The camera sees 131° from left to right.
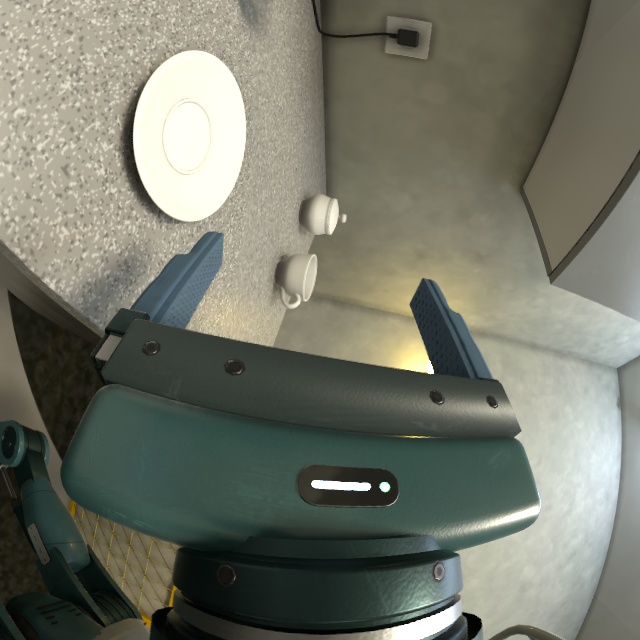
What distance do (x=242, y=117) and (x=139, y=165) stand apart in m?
0.142

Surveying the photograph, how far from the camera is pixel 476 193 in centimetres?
59.3

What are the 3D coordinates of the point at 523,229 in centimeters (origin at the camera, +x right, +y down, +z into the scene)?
(57.7, -25.7, 62.2)

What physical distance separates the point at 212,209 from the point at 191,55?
0.462ft

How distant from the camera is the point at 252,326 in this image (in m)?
0.448

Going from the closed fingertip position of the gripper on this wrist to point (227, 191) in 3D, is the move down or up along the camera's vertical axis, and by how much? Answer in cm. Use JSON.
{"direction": "up", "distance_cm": 9.8}

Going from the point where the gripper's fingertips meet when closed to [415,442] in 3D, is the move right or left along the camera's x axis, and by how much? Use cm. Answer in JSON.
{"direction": "right", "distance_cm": 1.9}

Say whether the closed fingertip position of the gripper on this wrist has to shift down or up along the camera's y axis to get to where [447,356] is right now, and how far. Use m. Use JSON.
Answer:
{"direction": "down", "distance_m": 0.044}

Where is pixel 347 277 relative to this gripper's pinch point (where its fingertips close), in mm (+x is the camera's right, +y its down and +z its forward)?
(104, -136, 922)

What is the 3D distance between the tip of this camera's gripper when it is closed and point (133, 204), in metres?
0.147

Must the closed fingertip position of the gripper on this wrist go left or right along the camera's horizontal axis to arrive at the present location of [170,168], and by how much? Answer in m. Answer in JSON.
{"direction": "left", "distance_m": 0.118}

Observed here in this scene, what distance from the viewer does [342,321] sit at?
118.9 centimetres

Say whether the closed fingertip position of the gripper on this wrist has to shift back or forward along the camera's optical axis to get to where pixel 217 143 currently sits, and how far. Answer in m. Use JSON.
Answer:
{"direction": "forward", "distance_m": 0.067}

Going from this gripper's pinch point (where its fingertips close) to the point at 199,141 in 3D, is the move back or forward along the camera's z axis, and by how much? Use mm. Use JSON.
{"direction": "forward", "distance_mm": 45}

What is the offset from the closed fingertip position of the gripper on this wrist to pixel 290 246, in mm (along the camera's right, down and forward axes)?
(-61, -120, 399)

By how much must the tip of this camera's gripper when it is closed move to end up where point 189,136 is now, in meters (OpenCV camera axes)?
(-0.110, -0.125, 0.031)

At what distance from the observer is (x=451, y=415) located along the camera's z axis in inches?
2.46

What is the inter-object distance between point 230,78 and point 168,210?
14.1 centimetres

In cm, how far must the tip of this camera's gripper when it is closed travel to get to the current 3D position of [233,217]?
21.0

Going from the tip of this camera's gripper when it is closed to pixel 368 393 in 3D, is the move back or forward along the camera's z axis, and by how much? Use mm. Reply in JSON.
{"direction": "back", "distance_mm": 87}
